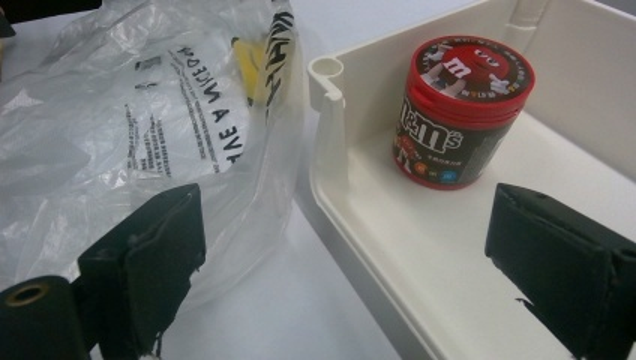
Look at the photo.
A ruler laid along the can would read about 3.7 inches.
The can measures 2.4 inches across.
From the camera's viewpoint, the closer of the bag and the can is the can.
